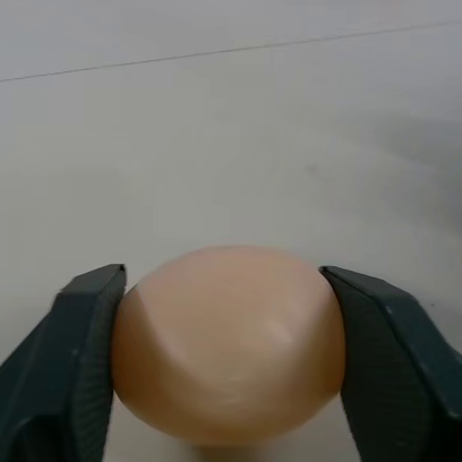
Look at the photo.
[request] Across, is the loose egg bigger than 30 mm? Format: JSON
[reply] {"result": true}
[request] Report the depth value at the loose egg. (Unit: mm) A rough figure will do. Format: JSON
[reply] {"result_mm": 77}
